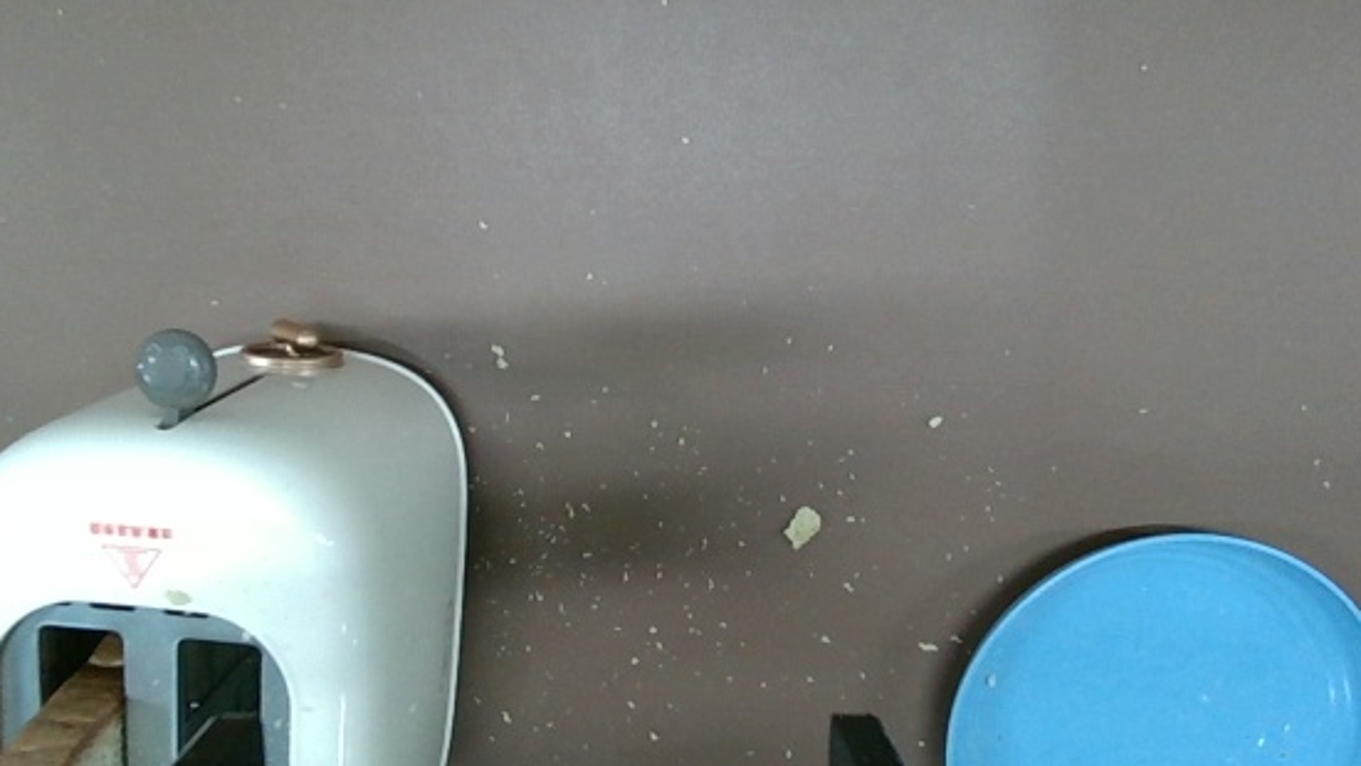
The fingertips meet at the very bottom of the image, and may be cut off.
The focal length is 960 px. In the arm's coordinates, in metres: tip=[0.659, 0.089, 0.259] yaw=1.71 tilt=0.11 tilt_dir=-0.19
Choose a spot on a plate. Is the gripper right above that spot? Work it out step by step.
Plate: pixel (1172, 720)
Going straight down, the gripper lands at: (609, 397)
Offset right in the image ~ 0.259 m
Offset up in the image ~ -0.157 m
Image right, in the arm's axes = (cos(yaw), sin(yaw)) = (cos(1.71), sin(1.71)) = (-0.139, 0.990)
Image up, in the arm's axes = (-sin(yaw), cos(yaw)) = (-0.990, -0.139)
Move = offset right * image right + offset up * image up = 0.259 * (-0.139, 0.990) + (-0.157) * (-0.990, -0.139) = (0.119, 0.278) m
Target = tip + move = (0.659, 0.089) + (0.119, 0.278) = (0.778, 0.367) m
Length of the move = sqrt(0.119**2 + 0.278**2) = 0.302 m
Lined up (within 0.02 m)? 0.302 >= 0.02, so no
